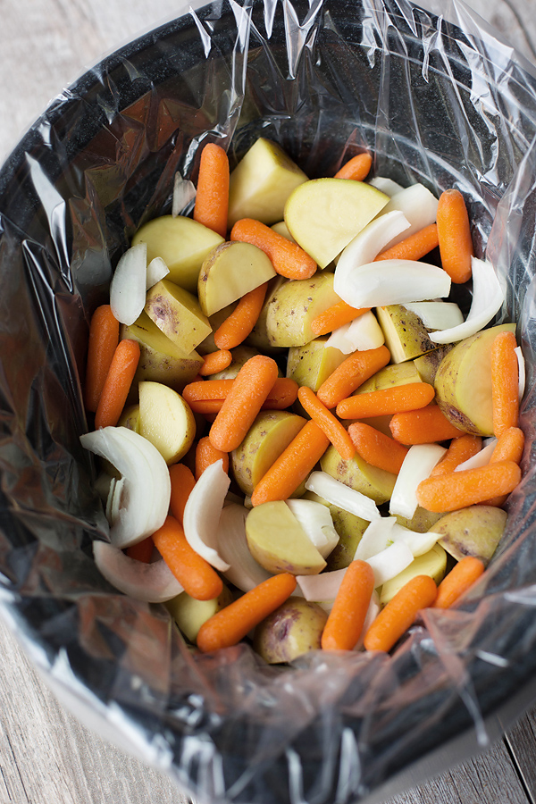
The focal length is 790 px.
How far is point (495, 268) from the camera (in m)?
0.408
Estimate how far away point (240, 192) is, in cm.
43.9
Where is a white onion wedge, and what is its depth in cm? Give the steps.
Pixel: (135, 484)
Endpoints: (119, 427), (146, 535)
Apparent span = sqrt((146 - 119)^2 + (535 - 427)^2) = 111 px
True span ≈ 5.3 cm
Depth = focal length * true span / apparent span = 790 * 5.3 / 111 = 37.7 cm
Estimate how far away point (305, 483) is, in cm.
40.6
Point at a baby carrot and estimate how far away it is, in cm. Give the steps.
Pixel: (99, 353)
Endpoints: (90, 410), (107, 305)
Apparent span = sqrt((107 - 90)^2 + (410 - 305)^2) = 106 px
True span ≈ 5.5 cm
Depth = focal length * true span / apparent span = 790 * 5.5 / 106 = 41.0 cm
